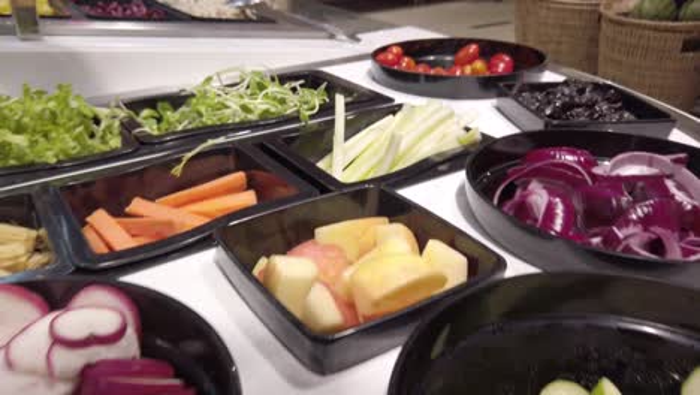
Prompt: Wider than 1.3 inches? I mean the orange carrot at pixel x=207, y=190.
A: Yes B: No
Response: B

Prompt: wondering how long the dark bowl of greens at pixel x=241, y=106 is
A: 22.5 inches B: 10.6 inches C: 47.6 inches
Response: B

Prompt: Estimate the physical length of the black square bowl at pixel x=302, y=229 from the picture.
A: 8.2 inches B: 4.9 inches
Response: A

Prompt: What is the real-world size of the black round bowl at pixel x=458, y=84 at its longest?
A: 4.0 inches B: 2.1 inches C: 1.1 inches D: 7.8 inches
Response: D

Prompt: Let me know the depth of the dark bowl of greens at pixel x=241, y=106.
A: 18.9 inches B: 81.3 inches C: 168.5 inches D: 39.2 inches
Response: D

